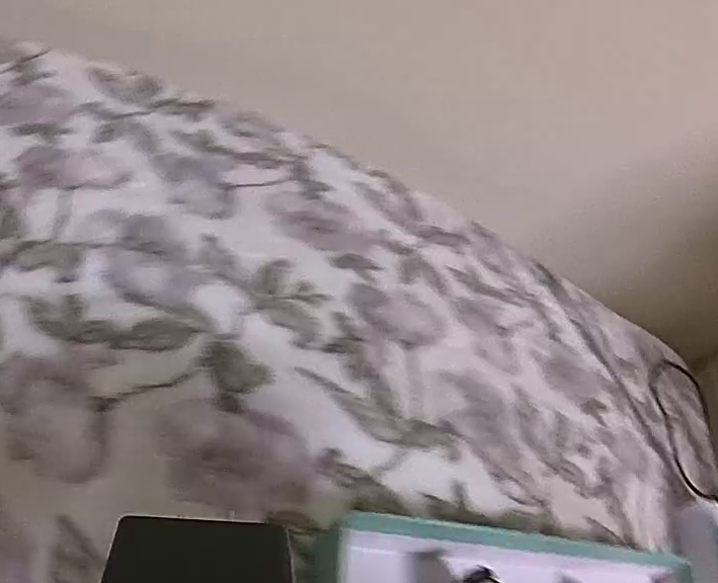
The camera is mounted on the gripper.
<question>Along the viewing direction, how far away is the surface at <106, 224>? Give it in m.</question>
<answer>0.315 metres</answer>
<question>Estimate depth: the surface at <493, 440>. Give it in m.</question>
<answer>0.359 metres</answer>
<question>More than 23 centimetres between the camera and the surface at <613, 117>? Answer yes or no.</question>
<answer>yes</answer>
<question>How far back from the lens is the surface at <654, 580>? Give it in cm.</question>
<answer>37.2 centimetres</answer>
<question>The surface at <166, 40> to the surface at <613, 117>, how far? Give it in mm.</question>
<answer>365 millimetres</answer>
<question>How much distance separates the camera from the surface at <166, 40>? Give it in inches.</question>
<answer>17.2 inches</answer>
